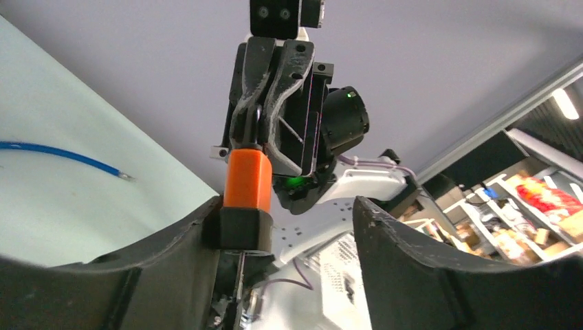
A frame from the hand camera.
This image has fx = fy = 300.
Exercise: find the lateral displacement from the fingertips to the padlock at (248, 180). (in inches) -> Approximately 0.7 in left.
